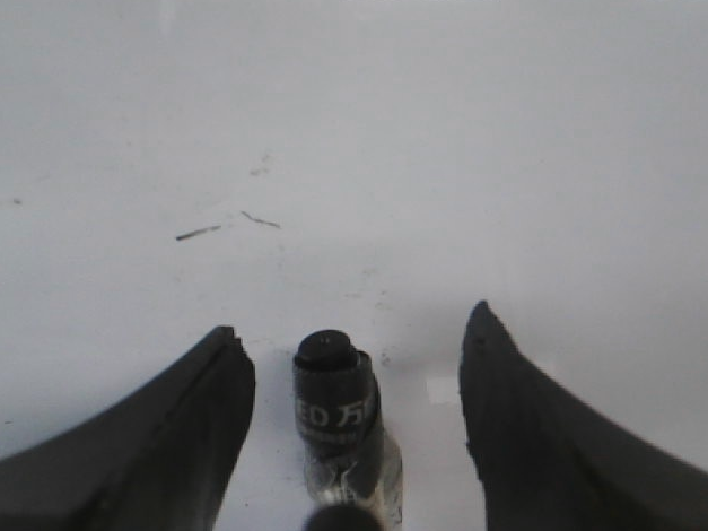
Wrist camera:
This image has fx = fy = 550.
the point at (x=613, y=242) z distance from camera (cm): 15.9
nearer the camera, the point at (x=541, y=484) or the point at (x=90, y=144): point at (x=541, y=484)
distance from camera to the point at (x=194, y=494) (cm): 9.4
